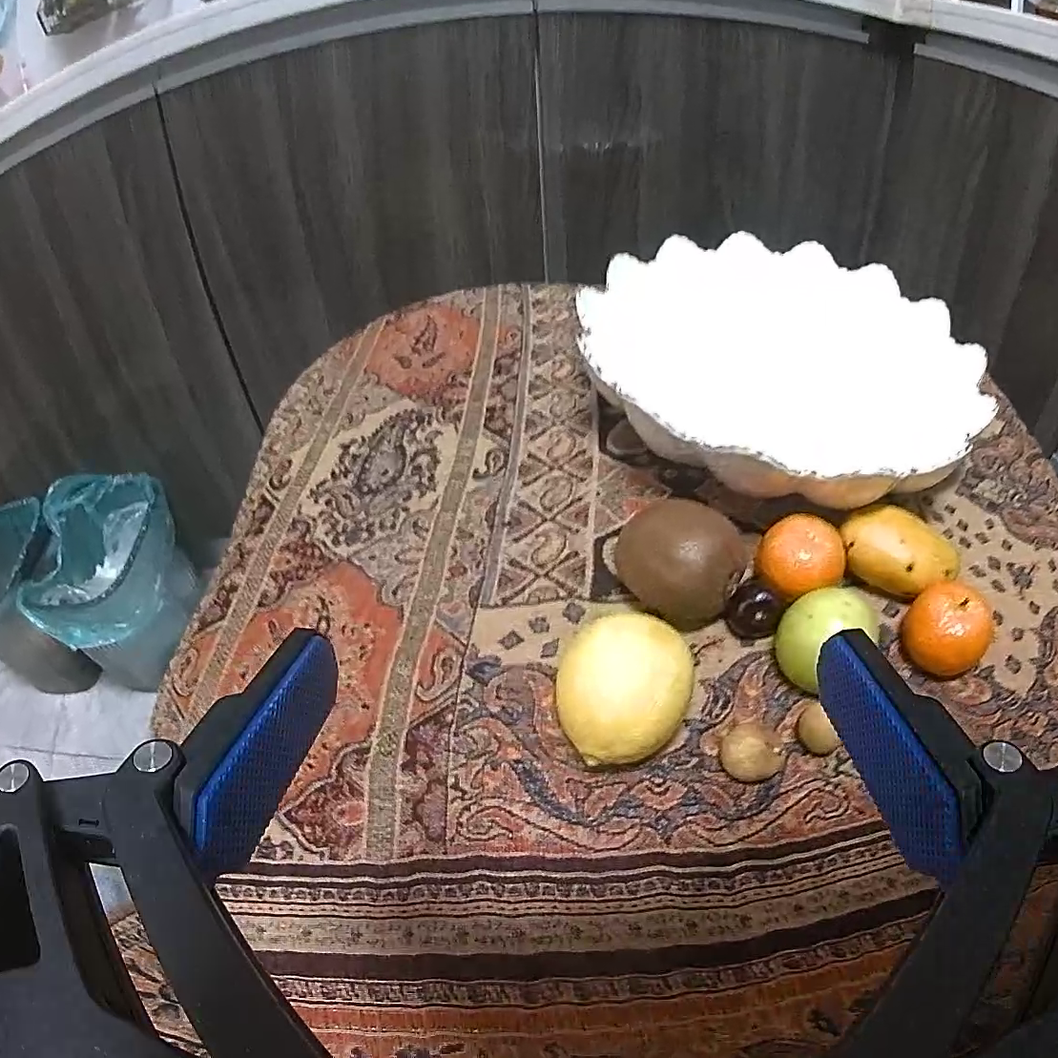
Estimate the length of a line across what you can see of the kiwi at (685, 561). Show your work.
Physical size ~ 5.9 cm
Edges: (626, 524), (732, 591)
Apparent size = sqrt((732 - 626)**2 + (591 - 524)**2) = 125 px
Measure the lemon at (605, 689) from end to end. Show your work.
Physical size ~ 5.2 cm
Edges: (555, 689), (692, 689)
Apparent size = 692 - 555 = 137 px
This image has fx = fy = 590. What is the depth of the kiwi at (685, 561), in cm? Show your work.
Distance from the camera = focal length * physical size / apparent size = 590 * 5.9 / 125 = 27.8 cm
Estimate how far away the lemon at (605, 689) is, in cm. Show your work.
Distance from the camera = focal length * physical size / apparent size = 590 * 5.2 / 137 = 22.4 cm
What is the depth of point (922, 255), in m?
0.59
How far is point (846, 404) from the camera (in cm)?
39.4
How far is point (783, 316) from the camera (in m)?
0.45
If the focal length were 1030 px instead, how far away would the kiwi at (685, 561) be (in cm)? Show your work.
Distance from the camera = focal length * physical size / apparent size = 1030 * 5.9 / 125 = 48.6 cm
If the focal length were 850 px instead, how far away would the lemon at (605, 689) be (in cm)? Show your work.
Distance from the camera = focal length * physical size / apparent size = 850 * 5.2 / 137 = 32.3 cm
